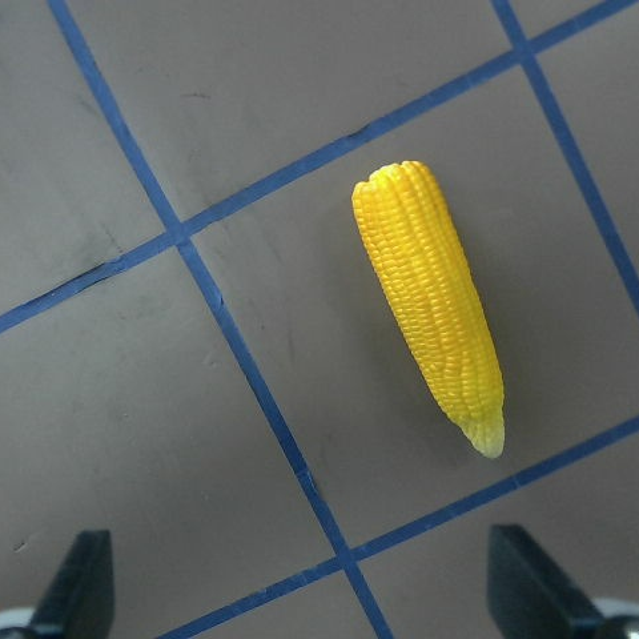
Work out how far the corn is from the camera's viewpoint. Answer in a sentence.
The corn sits 34.5 centimetres from the camera.
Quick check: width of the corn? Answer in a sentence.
To grasp the corn, the gripper must open about 4.8 centimetres.
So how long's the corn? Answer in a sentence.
In real life, the corn is about 18.6 centimetres long.
